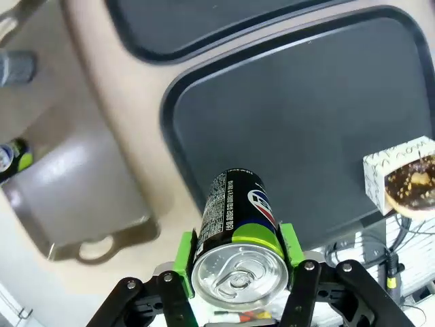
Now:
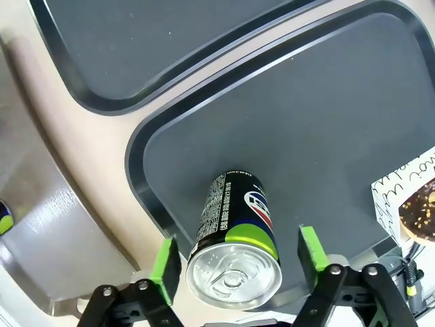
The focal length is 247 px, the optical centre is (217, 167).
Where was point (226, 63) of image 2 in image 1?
[257, 39]
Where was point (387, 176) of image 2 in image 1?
[377, 153]
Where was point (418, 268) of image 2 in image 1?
[399, 261]
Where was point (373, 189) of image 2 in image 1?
[364, 162]
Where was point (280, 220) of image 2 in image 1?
[283, 176]
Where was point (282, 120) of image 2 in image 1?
[295, 91]
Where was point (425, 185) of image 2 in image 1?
[409, 164]
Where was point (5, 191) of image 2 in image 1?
[30, 129]
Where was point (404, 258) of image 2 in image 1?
[387, 248]
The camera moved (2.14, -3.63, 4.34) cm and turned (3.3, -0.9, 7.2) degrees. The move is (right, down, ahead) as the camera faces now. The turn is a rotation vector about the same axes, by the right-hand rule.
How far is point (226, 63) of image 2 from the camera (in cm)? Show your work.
In image 1: (257, 39)
Lens distortion: too large to triangulate
Depth by eye: about 19.6 cm
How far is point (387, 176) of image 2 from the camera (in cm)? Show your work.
In image 1: (377, 153)
Lens distortion: too large to triangulate
Depth by eye: about 21.7 cm
